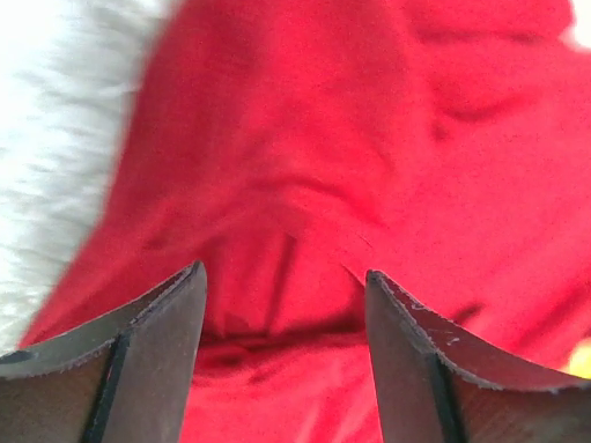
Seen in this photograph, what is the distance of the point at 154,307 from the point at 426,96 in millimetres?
180

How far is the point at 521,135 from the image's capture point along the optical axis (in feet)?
0.923

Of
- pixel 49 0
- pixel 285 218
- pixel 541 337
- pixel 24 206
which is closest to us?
pixel 49 0

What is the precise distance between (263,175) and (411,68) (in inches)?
3.47

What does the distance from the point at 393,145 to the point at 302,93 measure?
0.063 meters

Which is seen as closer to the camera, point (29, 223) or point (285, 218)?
point (29, 223)

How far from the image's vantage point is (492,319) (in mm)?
395

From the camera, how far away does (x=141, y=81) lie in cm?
16.9

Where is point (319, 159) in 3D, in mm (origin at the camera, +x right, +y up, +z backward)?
(12, 30, -220)

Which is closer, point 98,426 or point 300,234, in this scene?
point 98,426

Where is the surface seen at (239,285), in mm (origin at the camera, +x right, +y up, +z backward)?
(-29, -34, -240)

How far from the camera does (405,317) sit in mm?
100

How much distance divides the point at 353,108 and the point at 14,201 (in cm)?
14.8

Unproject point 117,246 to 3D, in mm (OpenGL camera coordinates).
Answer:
(-76, -11, -195)

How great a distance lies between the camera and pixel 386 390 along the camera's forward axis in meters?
0.111

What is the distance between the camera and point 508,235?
336 millimetres

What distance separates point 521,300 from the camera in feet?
1.319

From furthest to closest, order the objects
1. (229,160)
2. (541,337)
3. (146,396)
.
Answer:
(541,337)
(229,160)
(146,396)

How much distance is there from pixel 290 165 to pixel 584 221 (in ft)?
0.981

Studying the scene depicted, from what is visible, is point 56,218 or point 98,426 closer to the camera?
point 98,426

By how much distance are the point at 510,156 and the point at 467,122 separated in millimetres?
56

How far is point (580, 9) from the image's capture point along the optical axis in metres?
0.247

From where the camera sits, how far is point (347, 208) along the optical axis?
0.244 m
